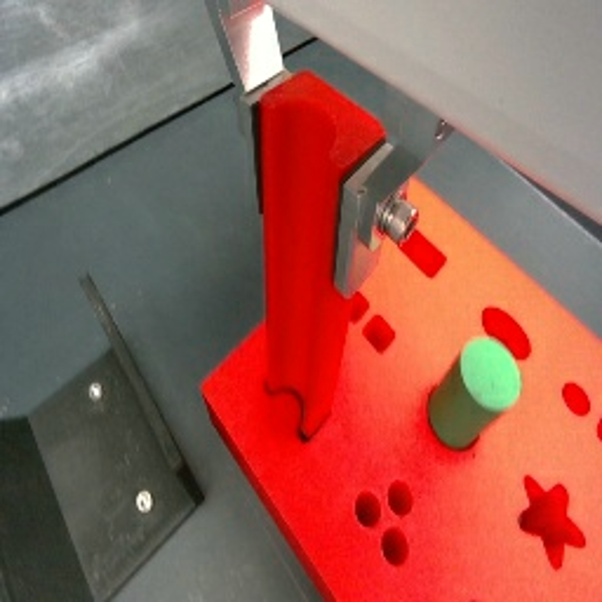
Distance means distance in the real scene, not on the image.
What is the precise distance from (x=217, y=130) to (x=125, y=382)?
239mm

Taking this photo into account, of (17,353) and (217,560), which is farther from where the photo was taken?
(17,353)

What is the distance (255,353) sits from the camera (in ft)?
0.818

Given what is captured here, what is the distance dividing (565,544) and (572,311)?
7.19 inches

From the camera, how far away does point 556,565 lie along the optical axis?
207 mm

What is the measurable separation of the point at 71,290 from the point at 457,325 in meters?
0.320

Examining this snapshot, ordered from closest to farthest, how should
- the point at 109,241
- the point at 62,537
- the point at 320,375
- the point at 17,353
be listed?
1. the point at 320,375
2. the point at 62,537
3. the point at 17,353
4. the point at 109,241

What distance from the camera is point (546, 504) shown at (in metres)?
0.224

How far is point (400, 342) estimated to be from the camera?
0.846 feet

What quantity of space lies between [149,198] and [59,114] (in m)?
0.108

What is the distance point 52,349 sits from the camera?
0.297m

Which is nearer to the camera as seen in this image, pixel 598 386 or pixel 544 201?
pixel 598 386

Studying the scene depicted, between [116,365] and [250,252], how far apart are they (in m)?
0.136

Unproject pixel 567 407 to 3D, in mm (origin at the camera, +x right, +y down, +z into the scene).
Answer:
(196, 57, 260)

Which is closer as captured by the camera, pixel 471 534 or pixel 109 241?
pixel 471 534

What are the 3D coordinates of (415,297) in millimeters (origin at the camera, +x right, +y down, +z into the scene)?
(90, -2, 274)

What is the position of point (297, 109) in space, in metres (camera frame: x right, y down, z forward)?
(0.001, -0.050, 0.127)

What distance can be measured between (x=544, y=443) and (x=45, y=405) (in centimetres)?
34.7

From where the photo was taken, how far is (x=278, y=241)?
0.159 meters

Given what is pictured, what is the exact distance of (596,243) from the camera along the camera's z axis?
0.369 meters

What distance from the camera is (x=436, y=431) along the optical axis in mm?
229

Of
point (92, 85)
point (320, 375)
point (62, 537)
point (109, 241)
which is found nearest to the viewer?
point (320, 375)

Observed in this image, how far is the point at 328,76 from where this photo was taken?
0.469 m
